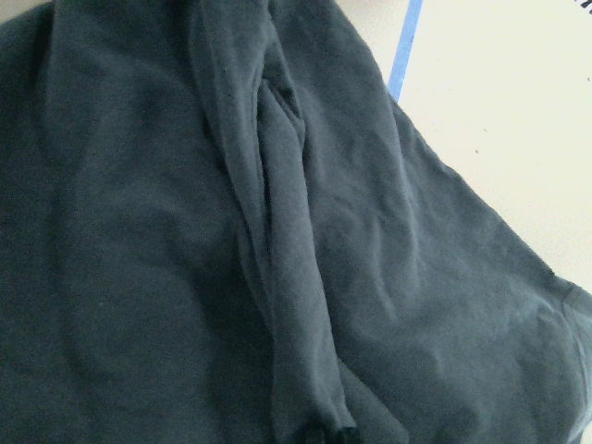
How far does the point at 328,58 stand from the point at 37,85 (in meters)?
0.13

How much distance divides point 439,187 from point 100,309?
0.19 m

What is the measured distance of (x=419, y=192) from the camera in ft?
0.81

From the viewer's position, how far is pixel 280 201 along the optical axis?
17.4 cm

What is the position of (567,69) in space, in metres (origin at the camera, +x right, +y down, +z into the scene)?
(0.234, -0.131, 0.369)

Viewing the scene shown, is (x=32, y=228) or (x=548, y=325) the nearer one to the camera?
(x=32, y=228)

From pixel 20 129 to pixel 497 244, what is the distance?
256 mm

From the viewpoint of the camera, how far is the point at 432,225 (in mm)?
246

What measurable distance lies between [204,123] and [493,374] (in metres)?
0.19

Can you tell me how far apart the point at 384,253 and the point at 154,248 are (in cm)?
10.7

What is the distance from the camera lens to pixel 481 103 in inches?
12.14

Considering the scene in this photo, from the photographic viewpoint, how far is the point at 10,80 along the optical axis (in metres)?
0.16

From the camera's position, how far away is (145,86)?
7.11 inches

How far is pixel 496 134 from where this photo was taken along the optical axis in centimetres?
30.8

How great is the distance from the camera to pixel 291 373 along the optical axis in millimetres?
161

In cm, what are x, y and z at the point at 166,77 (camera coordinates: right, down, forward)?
(-5.6, -6.2, 18.6)

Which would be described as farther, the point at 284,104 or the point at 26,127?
the point at 284,104

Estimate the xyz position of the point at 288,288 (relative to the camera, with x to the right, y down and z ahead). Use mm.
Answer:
(-3, 26, 165)

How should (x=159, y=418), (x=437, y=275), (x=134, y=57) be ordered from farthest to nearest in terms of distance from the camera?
(x=437, y=275) → (x=134, y=57) → (x=159, y=418)

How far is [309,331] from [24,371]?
0.333 ft

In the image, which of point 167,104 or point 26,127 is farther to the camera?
point 167,104

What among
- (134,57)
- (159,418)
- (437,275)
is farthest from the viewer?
(437,275)

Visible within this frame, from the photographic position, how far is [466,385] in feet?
0.68
